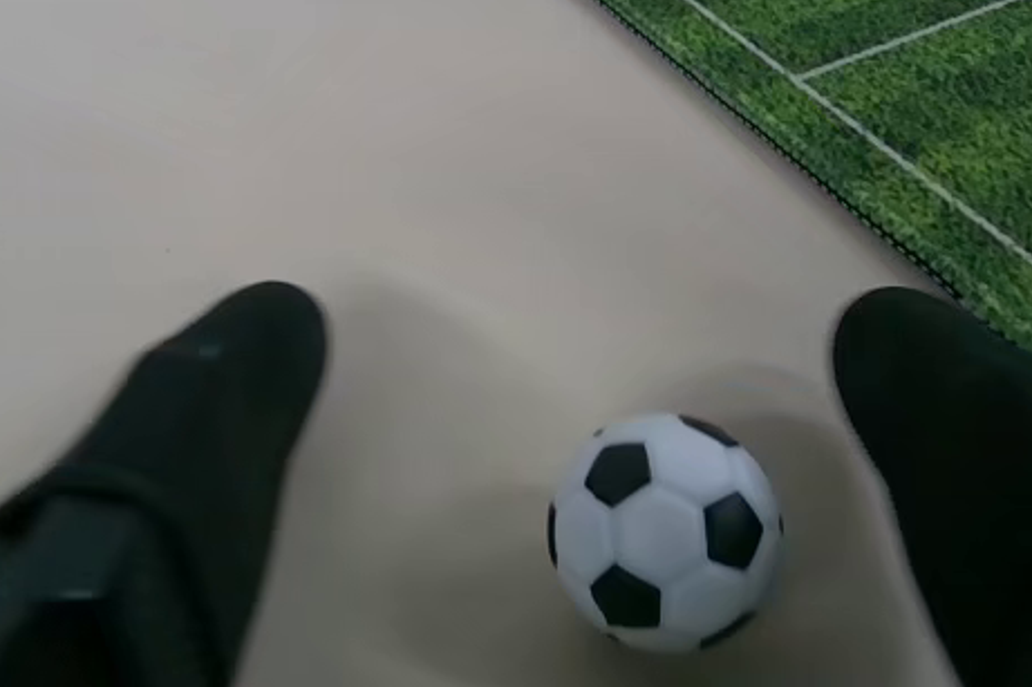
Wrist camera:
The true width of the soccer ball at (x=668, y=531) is 2.1 cm.
